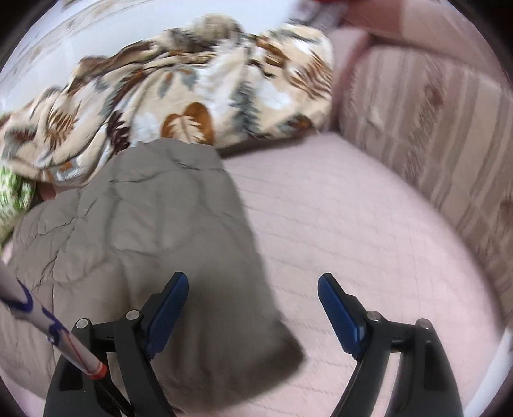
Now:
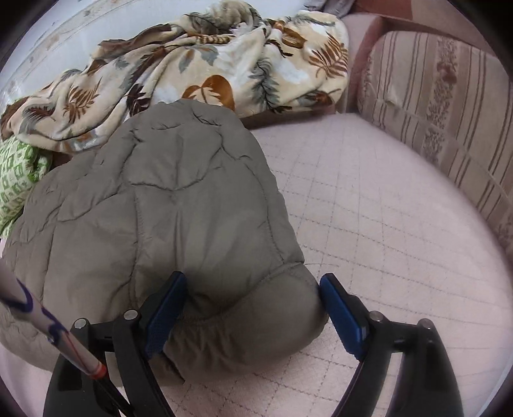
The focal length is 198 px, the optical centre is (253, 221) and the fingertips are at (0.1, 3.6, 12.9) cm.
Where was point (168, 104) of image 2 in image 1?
[147, 144]
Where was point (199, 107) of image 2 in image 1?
[179, 148]
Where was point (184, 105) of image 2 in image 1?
[163, 146]
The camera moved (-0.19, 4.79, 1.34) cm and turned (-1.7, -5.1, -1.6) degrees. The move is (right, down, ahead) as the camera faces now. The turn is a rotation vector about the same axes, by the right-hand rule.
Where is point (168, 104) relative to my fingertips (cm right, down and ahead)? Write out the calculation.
In image 1: (147, 144)
Lens distortion: too large to triangulate
Estimated depth ≈ 20.7 cm
Right of the camera ≈ -11.1 cm
Down from the camera ≈ -15.3 cm
Offset = (right, down, depth) - fingertips = (-11.1, -15.3, 20.7) - (0.1, 3.6, 12.9) = (-11.2, -18.9, 7.8) cm
Between the fingers? no
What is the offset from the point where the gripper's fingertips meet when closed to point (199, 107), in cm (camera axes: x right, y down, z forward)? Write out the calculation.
In image 1: (179, 148)
Lens distortion: too large to triangulate
Estimated depth ≈ 21.0 cm
Right of the camera ≈ -6.7 cm
Down from the camera ≈ -14.2 cm
Offset = (right, down, depth) - fingertips = (-6.7, -14.2, 21.0) - (0.1, 3.6, 12.9) = (-6.8, -17.8, 8.1) cm
Between the fingers? no
